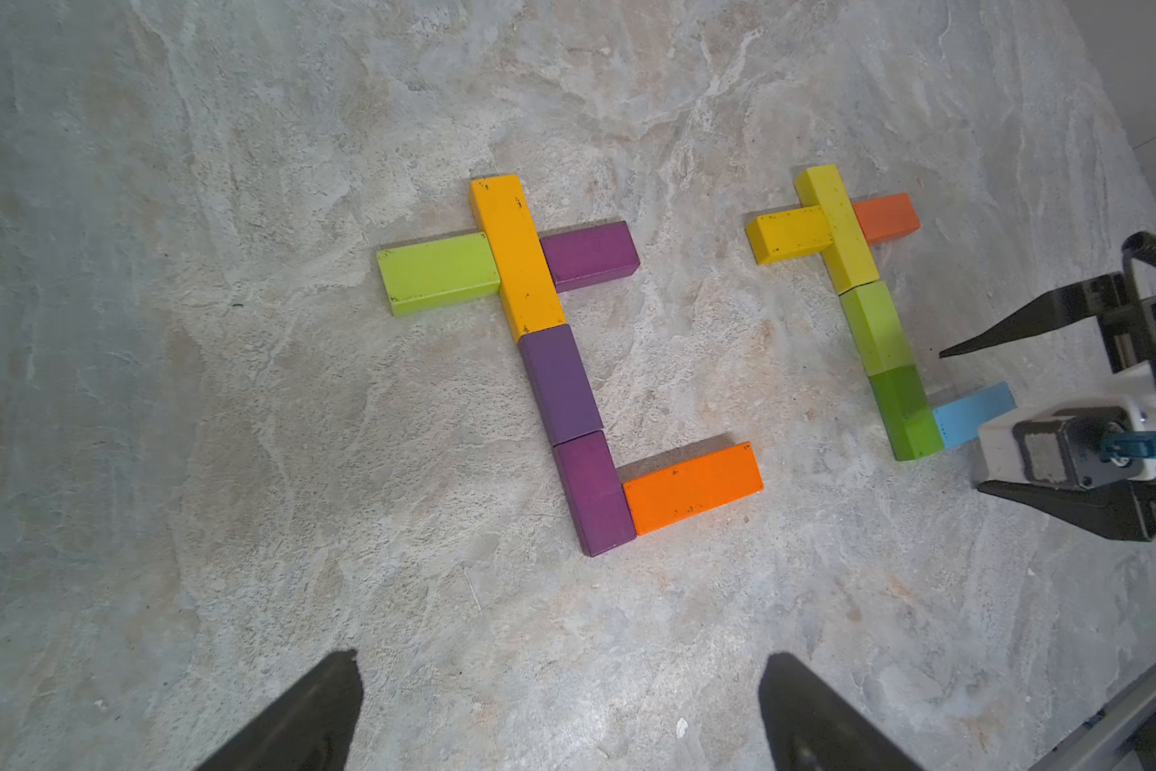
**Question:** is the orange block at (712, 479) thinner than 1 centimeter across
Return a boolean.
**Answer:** false

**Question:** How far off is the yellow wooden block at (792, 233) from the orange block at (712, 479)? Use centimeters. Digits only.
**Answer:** 18

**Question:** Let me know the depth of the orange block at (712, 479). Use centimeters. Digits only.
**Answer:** 26

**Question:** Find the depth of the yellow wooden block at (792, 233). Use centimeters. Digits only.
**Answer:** 31

